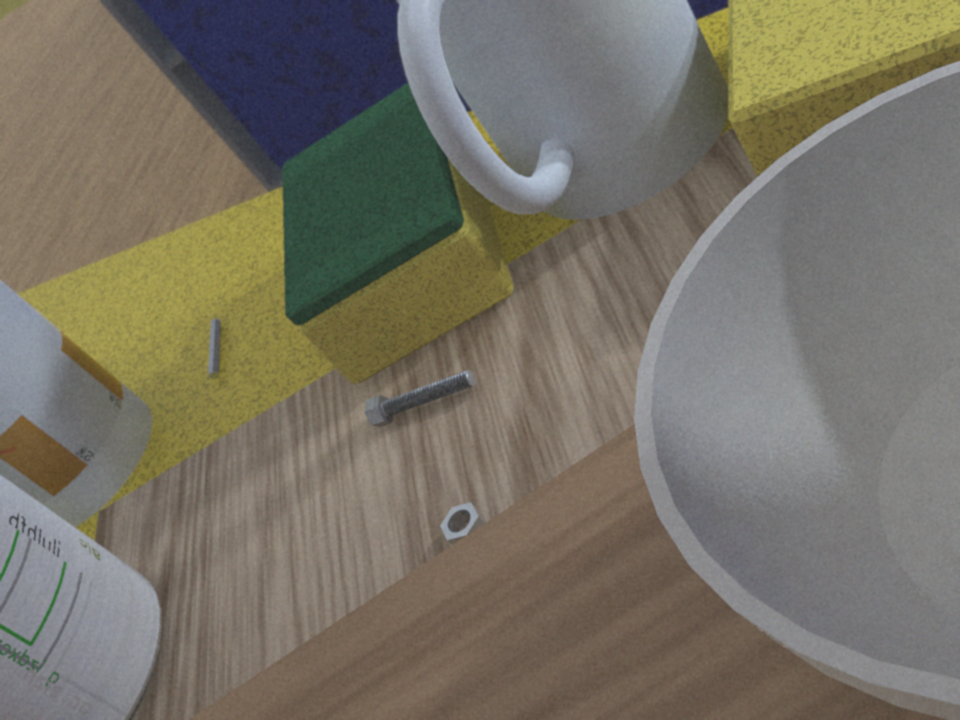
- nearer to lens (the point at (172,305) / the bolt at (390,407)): bolt at (390,407)
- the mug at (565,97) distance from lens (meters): 0.29
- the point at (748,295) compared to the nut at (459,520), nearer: point at (748,295)
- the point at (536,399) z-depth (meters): 0.29
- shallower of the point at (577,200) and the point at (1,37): point at (577,200)
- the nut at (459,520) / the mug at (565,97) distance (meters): 0.12
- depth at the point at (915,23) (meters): 0.24
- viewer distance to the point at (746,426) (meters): 0.19
